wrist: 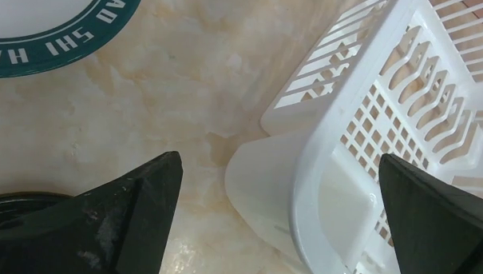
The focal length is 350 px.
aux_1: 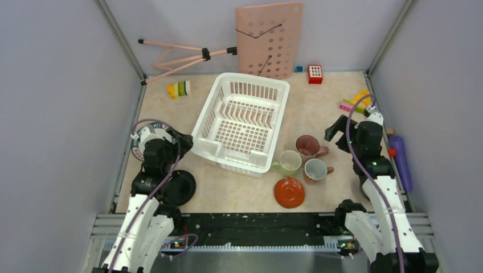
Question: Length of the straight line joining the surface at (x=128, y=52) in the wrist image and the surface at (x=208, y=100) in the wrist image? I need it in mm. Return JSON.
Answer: {"estimate_mm": 73}

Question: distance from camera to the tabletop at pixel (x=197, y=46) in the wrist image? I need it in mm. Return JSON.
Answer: {"estimate_mm": 296}

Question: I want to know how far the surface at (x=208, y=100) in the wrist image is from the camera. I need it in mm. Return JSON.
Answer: {"estimate_mm": 299}

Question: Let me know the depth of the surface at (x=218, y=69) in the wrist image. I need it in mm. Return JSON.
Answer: {"estimate_mm": 305}

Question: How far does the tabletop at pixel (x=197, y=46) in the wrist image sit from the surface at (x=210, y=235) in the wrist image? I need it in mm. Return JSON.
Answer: {"estimate_mm": 161}

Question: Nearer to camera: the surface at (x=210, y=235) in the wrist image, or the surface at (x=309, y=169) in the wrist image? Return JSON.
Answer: {"estimate": "surface at (x=309, y=169) in the wrist image"}

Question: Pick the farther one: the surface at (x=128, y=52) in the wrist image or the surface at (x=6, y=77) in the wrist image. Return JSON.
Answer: {"estimate": "surface at (x=128, y=52) in the wrist image"}

